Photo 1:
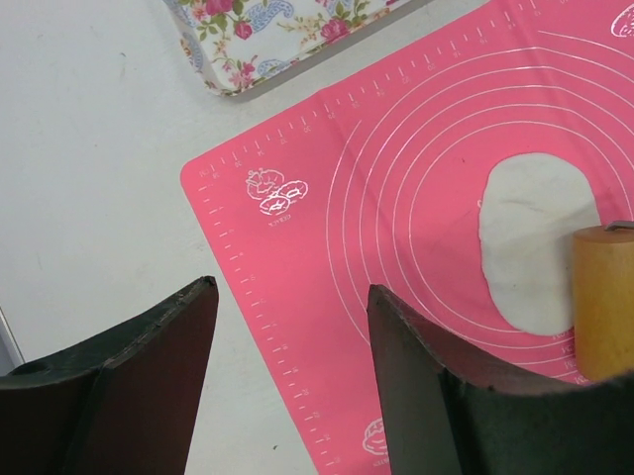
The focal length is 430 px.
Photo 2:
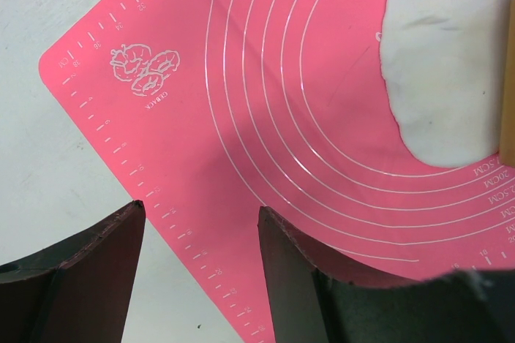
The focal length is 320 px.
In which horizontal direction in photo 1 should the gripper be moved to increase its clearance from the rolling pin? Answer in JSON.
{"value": "left"}

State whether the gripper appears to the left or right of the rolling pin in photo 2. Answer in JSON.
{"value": "left"}

